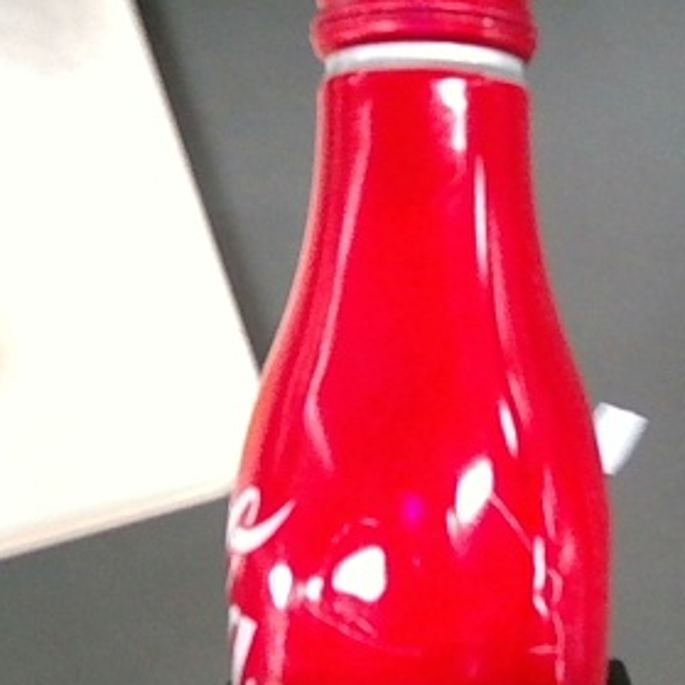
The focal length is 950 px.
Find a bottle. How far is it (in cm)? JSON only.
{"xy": [421, 502], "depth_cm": 10.3}
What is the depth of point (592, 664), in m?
0.114
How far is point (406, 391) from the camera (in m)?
0.104
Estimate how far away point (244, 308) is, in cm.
37.3
